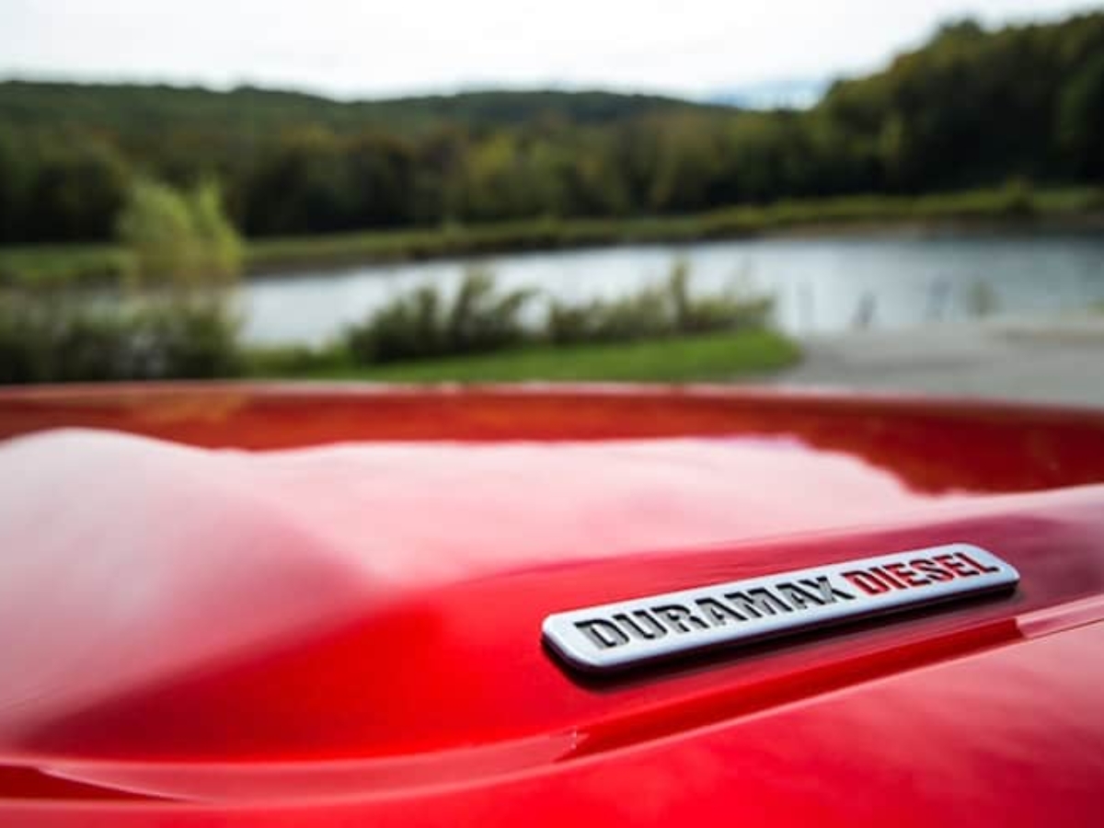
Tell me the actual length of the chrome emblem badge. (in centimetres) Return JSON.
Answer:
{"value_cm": 18.0}
